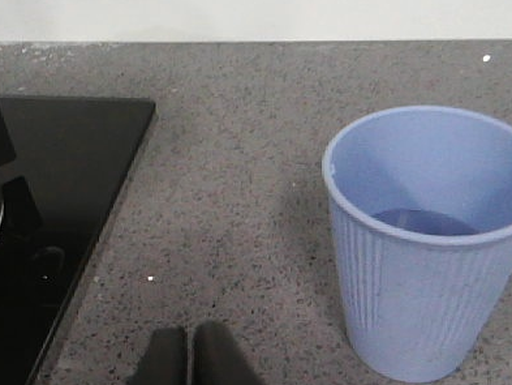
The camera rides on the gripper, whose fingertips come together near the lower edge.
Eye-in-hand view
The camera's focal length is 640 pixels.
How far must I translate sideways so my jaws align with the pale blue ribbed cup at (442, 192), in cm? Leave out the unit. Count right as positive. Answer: 11.1
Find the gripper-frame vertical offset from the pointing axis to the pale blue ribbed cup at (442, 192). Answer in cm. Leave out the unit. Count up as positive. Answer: -2.6
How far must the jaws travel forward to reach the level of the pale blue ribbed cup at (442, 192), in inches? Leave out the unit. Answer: 6.6
